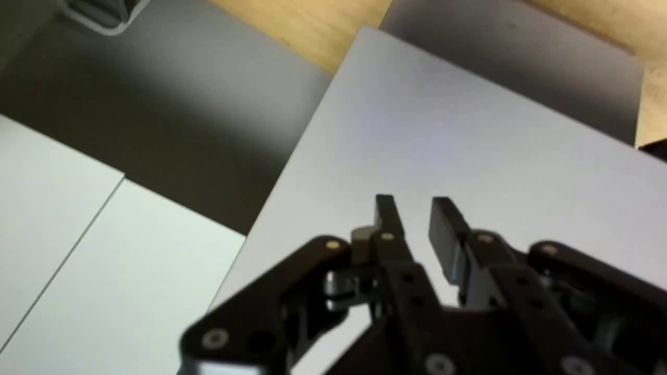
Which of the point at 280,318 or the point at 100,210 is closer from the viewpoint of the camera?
the point at 280,318

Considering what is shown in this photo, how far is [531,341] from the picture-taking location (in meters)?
0.076

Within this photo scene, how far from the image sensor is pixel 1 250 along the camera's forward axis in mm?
847

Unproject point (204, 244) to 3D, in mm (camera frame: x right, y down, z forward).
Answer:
(-310, 130, 903)

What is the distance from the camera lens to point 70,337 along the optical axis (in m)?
0.836

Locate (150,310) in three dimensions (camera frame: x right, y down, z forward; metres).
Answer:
(-0.420, 0.275, 0.870)

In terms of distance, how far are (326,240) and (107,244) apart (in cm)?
92.4

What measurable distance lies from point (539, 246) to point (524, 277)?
0.029 m

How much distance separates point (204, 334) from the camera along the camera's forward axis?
8.4 cm

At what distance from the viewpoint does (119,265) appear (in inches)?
34.42

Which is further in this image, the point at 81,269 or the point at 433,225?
the point at 81,269

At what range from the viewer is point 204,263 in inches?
35.35

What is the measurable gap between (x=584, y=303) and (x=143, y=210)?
3.085 feet

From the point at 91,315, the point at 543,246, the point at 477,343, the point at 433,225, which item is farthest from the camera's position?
the point at 91,315

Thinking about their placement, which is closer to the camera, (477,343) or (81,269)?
(477,343)

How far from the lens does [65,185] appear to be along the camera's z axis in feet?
2.894

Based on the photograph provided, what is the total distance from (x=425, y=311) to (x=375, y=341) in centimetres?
1.3

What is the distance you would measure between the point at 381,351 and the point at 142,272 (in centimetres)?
93.1

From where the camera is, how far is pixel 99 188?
89.1 centimetres

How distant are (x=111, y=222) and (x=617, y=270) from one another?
0.981 metres

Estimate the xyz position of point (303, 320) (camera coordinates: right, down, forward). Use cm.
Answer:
(-0.9, 3.7, 10.8)

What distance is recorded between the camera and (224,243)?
2.976 ft

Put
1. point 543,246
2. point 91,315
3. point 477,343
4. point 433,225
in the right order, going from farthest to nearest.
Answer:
1. point 91,315
2. point 433,225
3. point 543,246
4. point 477,343
